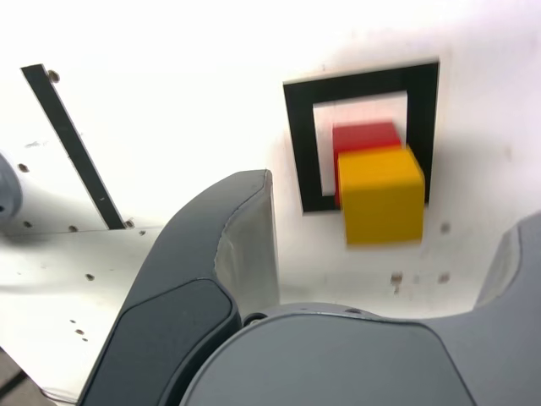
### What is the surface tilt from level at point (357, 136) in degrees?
90

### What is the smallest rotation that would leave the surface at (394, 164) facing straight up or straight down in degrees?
86

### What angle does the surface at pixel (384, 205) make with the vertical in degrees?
87

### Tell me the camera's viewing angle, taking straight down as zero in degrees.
34

